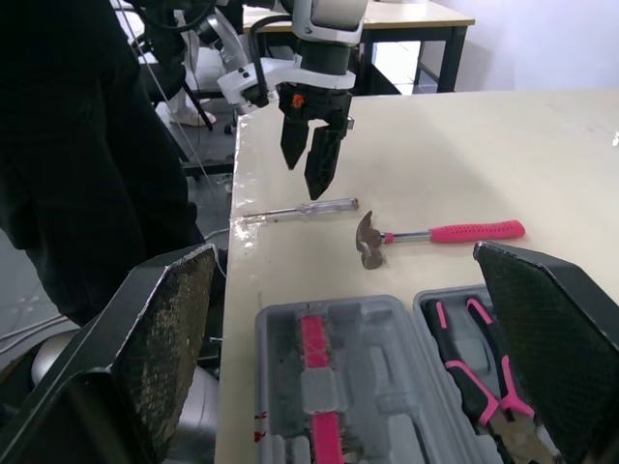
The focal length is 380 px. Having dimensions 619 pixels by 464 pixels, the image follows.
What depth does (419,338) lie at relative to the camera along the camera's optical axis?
0.283m

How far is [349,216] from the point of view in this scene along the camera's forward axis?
0.423 metres

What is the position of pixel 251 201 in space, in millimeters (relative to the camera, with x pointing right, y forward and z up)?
(-72, 450, 31)

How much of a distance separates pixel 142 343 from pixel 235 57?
0.330 metres

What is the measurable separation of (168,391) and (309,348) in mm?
216

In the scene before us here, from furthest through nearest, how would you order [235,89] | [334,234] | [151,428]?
[334,234], [235,89], [151,428]

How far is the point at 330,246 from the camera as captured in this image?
38.6cm

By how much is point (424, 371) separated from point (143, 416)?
237mm

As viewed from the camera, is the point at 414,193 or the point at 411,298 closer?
the point at 411,298

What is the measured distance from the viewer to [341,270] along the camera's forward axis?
36.0cm

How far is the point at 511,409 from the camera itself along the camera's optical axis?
238mm

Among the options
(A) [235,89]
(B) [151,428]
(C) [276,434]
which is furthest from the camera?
(A) [235,89]

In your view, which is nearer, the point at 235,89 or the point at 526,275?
the point at 526,275

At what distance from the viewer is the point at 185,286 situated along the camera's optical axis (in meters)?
0.080

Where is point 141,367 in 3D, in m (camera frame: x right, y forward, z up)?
(-0.028, 0.061, -0.023)

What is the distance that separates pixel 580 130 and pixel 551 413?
2.406 feet

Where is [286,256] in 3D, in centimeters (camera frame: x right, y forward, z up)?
(-2.5, 37.7, -2.8)

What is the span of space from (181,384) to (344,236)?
1.078 feet

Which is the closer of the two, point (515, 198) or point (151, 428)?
point (151, 428)

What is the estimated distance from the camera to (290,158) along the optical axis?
1.362 feet

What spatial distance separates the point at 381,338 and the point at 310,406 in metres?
0.079

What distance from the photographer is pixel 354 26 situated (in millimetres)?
310

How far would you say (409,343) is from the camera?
0.919 feet
